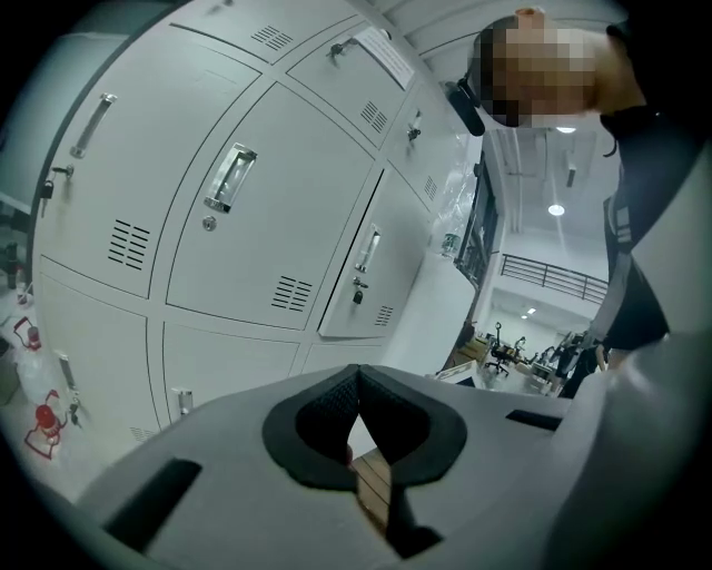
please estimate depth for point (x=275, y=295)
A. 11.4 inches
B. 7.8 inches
A. 11.4 inches
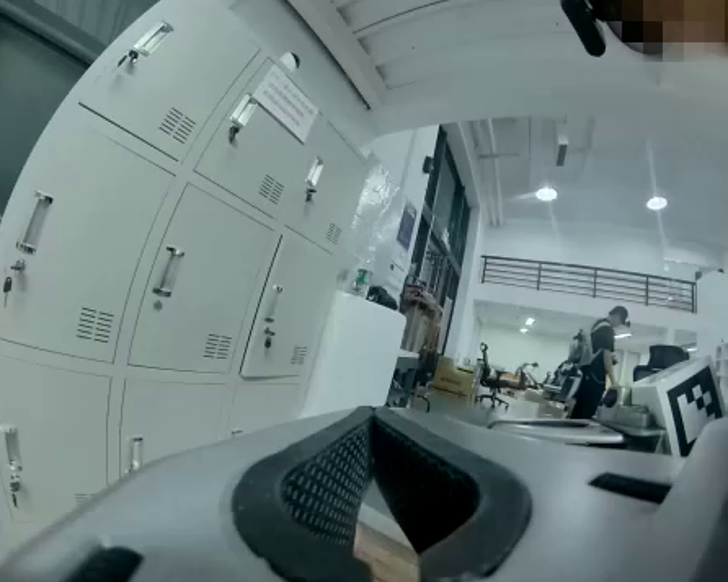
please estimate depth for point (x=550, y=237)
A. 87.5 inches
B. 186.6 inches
B. 186.6 inches
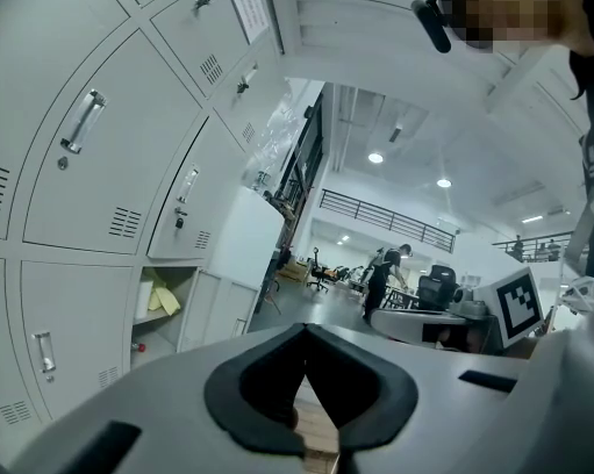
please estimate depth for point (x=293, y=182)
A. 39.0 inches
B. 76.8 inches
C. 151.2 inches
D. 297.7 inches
C. 151.2 inches
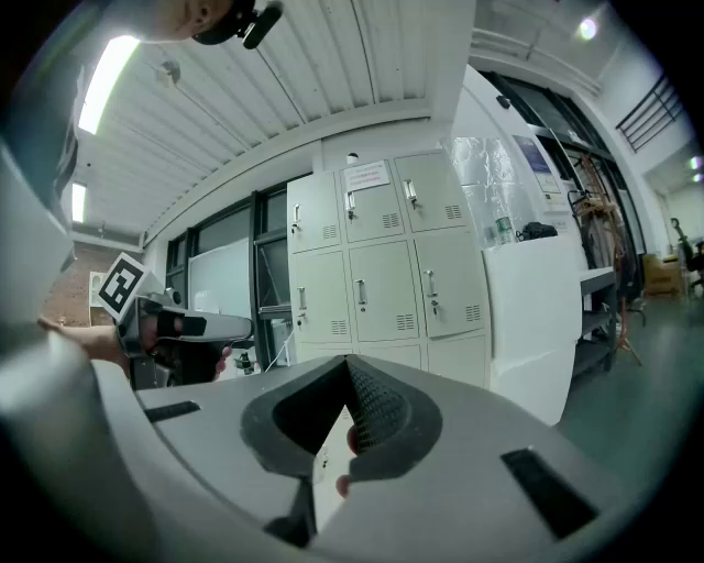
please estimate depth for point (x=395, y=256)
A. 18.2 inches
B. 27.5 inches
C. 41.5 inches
B. 27.5 inches
